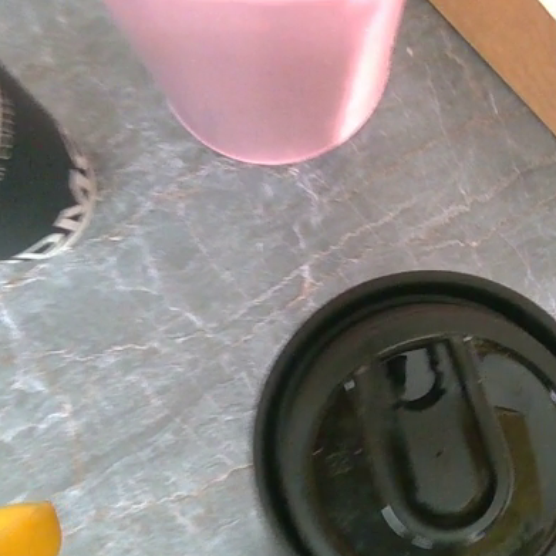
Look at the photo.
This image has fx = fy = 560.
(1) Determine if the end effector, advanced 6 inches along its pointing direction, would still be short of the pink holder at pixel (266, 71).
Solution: Nope.
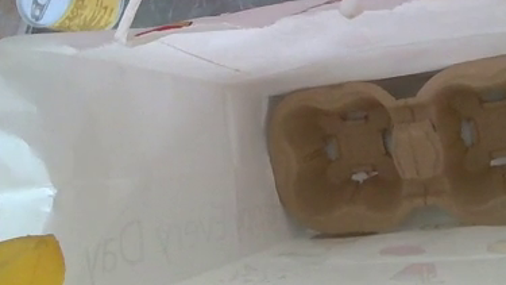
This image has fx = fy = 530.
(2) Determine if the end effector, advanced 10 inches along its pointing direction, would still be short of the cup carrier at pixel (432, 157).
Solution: Nope.
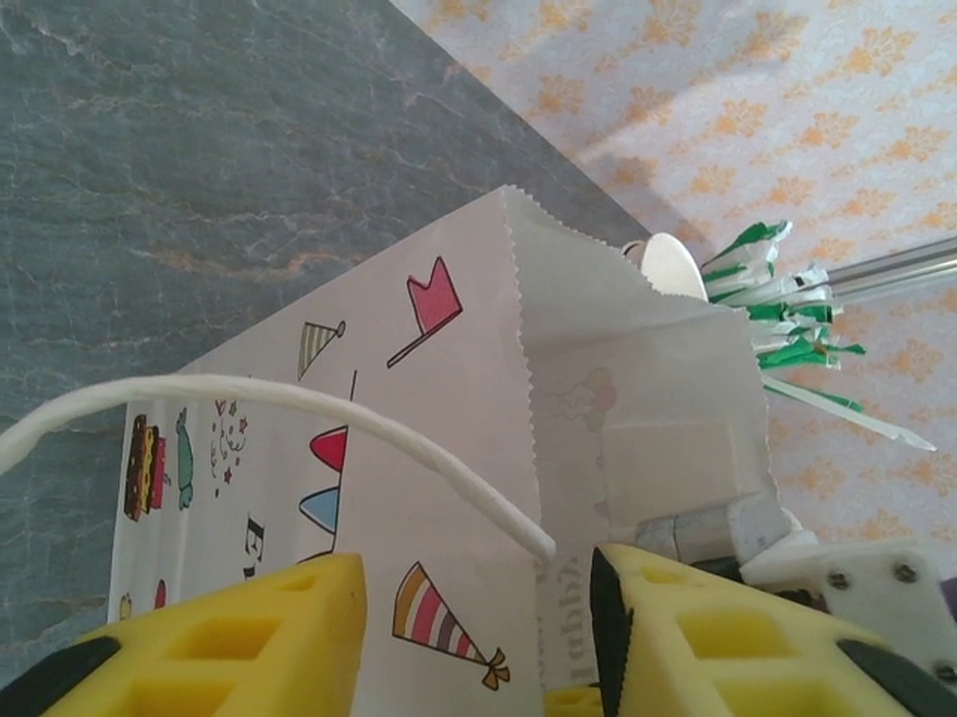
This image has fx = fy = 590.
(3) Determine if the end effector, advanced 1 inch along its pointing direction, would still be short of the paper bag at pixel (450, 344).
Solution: Yep.
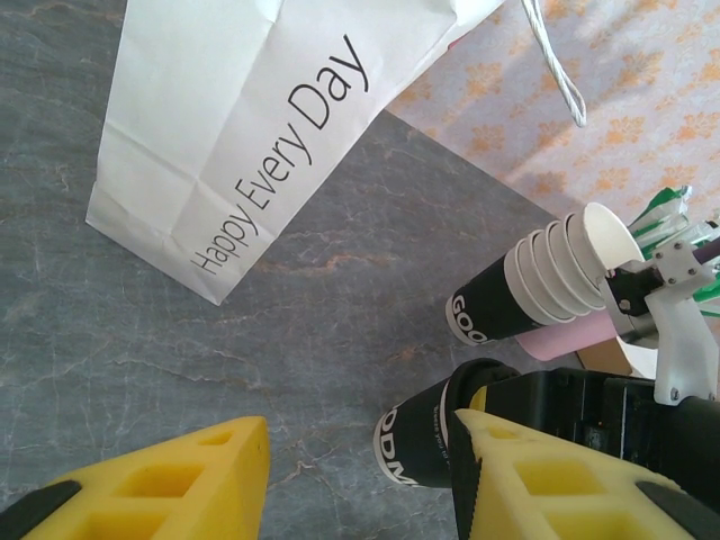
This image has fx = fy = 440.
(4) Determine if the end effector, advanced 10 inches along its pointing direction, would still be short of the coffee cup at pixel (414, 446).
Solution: Nope.
